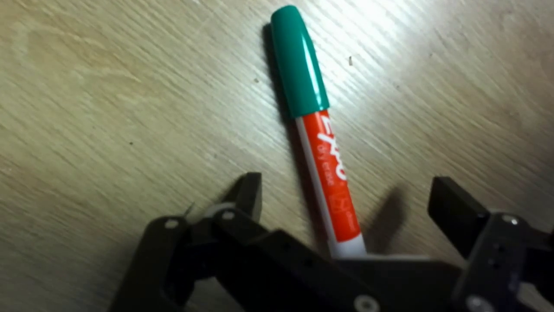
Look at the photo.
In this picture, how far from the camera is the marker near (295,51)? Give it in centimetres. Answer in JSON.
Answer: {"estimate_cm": 15.1}
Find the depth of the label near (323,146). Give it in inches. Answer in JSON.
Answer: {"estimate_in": 6.1}
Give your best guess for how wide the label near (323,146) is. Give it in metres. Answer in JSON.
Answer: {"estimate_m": 0.013}
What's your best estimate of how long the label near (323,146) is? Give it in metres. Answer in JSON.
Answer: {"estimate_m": 0.065}
